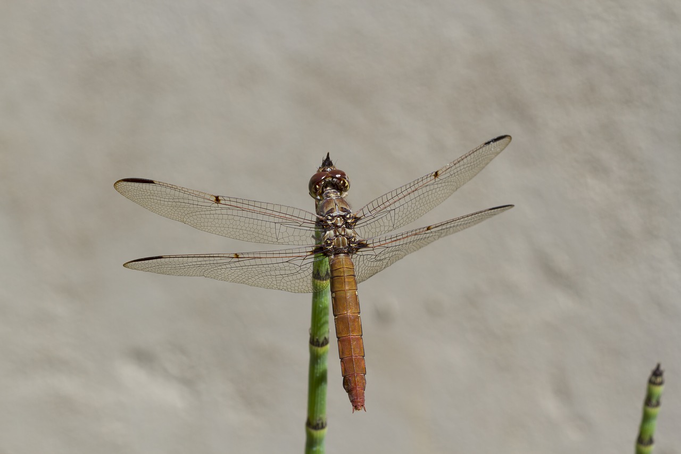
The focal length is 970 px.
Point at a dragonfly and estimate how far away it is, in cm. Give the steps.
Location: (315, 239)
Opposite edges: (124, 264), (511, 206)
Size in pixels = sqrt((511 - 124)^2 + (264 - 206)^2) = 391 px
Physical size: about 8.1 cm
Distance = focal length * physical size / size in pixels = 970 * 8.1 / 391 = 20.1 cm
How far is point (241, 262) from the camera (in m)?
0.200
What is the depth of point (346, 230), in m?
0.201
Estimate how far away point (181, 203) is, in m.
0.202
